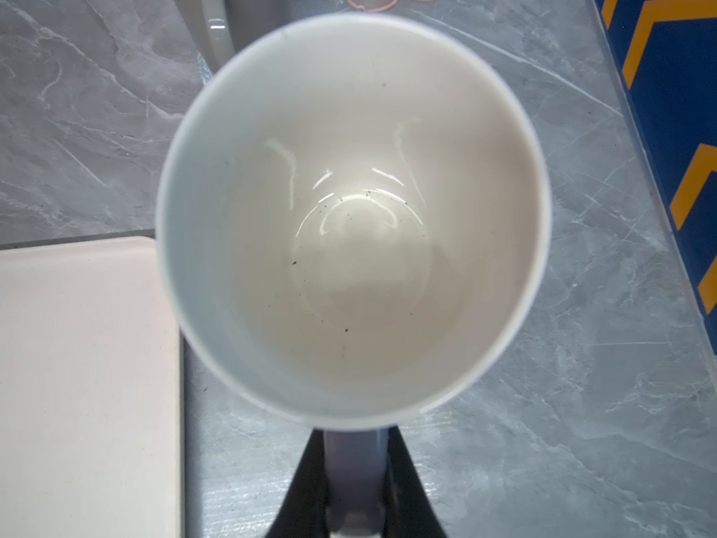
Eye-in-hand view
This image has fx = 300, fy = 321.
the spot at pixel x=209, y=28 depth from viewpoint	7 in
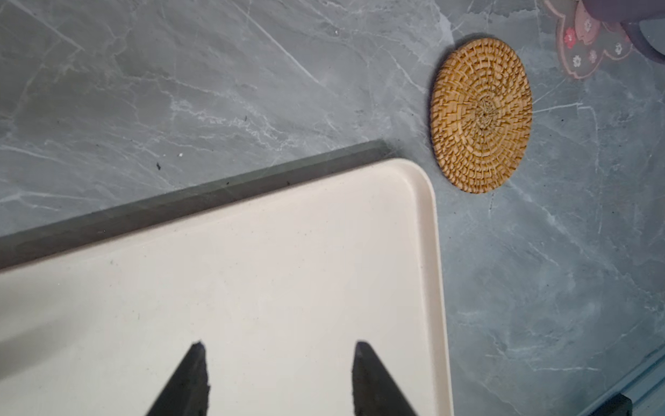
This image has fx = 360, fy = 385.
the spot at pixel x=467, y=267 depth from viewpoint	12 in
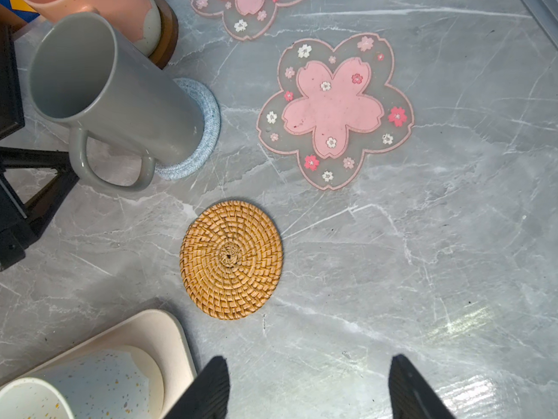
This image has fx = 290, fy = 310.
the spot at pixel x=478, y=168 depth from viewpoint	9 in
